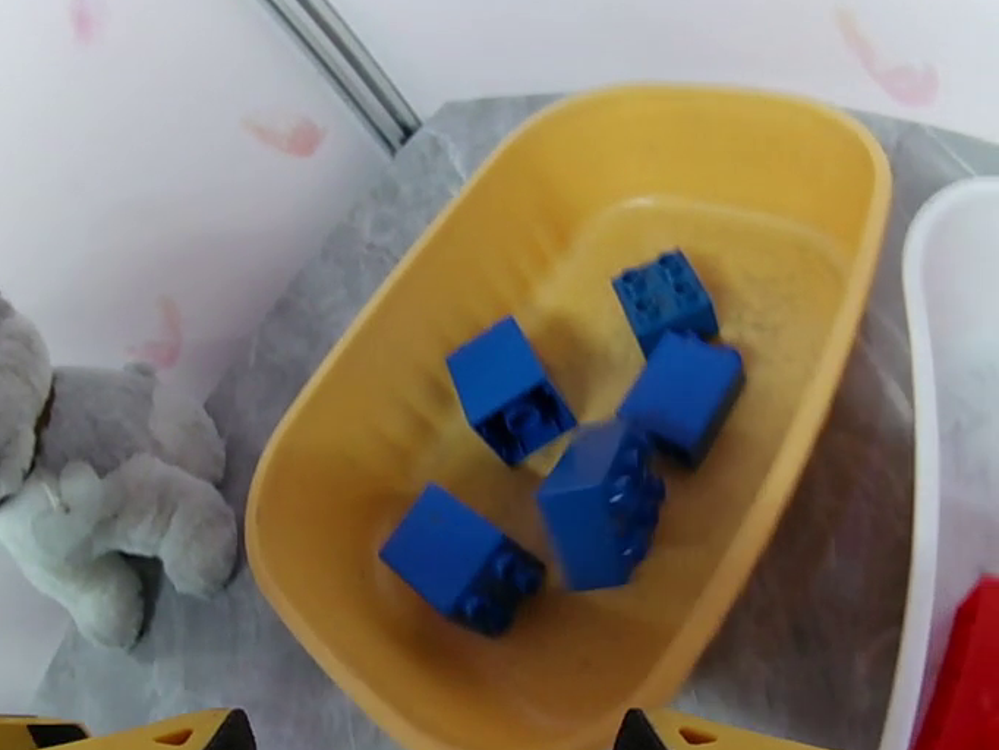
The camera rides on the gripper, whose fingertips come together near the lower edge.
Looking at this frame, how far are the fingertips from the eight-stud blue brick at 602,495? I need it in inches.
3.6 inches
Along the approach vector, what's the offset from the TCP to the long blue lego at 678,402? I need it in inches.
4.6 inches
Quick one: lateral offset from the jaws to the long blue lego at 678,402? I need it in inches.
Right 3.1 inches
